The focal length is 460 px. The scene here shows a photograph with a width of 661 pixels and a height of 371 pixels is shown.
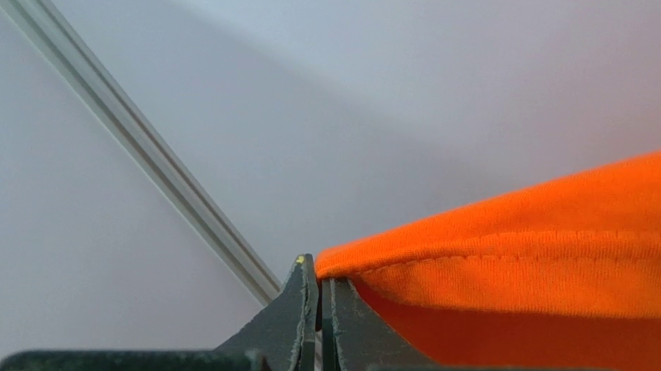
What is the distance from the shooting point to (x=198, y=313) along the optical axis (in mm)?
600

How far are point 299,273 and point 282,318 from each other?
0.103 feet

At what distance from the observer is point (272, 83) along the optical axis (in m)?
0.517

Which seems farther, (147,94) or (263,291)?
(263,291)

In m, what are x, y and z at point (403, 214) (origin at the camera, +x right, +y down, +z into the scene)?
(0.093, 0.038, 0.590)

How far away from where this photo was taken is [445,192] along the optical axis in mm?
566

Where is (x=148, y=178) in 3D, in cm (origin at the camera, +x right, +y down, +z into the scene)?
(-22.3, -0.8, 56.2)

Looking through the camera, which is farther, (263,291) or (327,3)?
(263,291)

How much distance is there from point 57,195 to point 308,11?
0.338 m

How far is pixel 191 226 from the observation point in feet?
1.959

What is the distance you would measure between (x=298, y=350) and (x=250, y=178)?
52.1 centimetres

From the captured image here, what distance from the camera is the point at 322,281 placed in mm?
117

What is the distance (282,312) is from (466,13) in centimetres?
43.8

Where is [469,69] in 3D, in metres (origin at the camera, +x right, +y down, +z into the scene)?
(0.144, -0.120, 0.488)

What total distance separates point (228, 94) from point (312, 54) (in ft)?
0.353

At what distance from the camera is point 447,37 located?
0.474 meters

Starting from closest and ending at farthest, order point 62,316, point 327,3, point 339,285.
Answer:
point 339,285, point 327,3, point 62,316

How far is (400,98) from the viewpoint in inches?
20.13

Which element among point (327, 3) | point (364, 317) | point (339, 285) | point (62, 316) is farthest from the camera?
point (62, 316)

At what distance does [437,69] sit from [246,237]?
1.095 ft

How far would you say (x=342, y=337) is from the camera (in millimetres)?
81

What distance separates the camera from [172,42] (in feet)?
1.657

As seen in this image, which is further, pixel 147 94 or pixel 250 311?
pixel 250 311
